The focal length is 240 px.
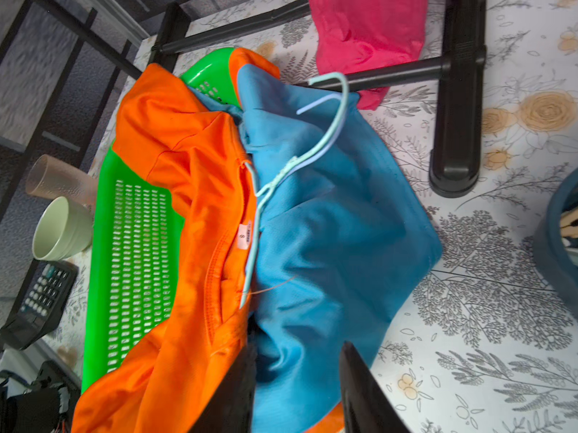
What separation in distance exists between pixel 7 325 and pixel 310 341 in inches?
26.64

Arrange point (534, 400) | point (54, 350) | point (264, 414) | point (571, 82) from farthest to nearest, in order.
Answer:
point (54, 350), point (571, 82), point (534, 400), point (264, 414)

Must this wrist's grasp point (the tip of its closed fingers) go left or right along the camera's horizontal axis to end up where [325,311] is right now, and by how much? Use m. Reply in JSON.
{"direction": "right", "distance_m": 0.021}

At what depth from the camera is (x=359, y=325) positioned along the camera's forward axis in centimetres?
16.7

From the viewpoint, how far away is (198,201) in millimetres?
300

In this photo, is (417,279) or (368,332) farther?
(417,279)

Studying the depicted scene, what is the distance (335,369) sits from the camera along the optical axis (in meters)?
0.15

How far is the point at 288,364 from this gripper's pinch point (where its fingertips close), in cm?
5.9

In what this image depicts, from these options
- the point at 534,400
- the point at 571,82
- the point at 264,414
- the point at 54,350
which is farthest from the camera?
the point at 54,350

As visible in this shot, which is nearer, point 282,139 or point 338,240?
point 338,240

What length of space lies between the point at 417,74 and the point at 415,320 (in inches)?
9.23

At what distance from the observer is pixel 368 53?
1.027ft

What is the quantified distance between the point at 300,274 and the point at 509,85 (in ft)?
0.89

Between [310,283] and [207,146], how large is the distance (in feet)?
0.82

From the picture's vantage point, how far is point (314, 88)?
0.31 metres

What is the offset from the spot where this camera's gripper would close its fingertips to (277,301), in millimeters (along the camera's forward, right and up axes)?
(76, -11, -5)

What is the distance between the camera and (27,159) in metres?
0.56

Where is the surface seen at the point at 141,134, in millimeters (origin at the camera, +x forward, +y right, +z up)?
(328, -196, 102)

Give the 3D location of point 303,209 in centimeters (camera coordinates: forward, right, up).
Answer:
(18.5, 1.2, 0.5)

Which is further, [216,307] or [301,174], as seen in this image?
[216,307]

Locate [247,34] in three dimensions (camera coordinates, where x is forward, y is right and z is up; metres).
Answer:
(0.455, -0.076, 0.316)

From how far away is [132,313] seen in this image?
30.1cm

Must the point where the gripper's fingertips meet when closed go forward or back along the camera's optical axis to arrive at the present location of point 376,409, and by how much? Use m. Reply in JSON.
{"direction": "back", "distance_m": 0.032}

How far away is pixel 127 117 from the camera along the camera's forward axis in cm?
32.5

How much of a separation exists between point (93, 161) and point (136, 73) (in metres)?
0.26

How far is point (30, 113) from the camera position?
1.831 ft

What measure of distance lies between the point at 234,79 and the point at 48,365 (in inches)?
22.04
